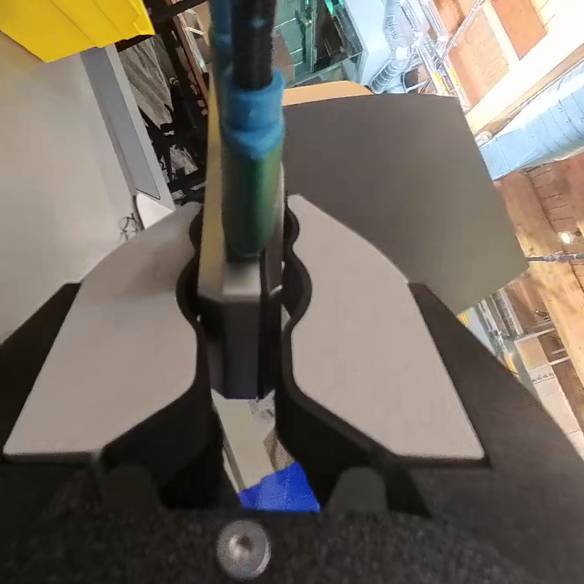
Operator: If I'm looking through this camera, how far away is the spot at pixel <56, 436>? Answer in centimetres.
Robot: 6.4 cm
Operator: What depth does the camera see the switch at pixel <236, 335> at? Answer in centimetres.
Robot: 9.0 cm
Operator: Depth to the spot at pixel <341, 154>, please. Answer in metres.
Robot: 0.504 m
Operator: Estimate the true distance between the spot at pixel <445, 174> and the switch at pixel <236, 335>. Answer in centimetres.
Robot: 59.1 cm
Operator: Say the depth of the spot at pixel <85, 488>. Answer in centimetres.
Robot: 6.2 cm
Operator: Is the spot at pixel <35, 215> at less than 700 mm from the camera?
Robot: Yes
